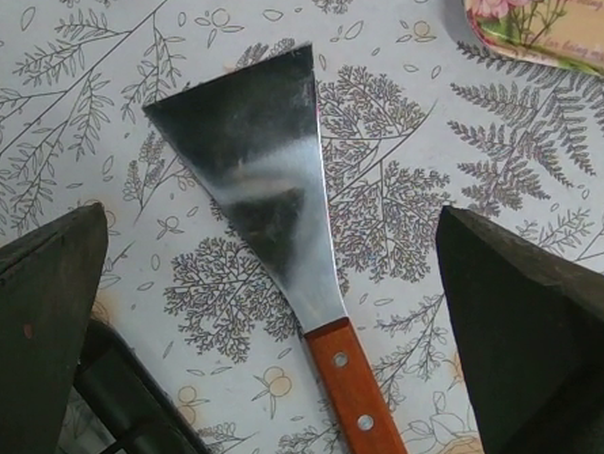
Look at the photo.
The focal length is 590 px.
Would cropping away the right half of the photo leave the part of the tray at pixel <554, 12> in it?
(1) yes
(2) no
(2) no
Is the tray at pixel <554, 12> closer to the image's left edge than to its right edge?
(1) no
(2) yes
(1) no
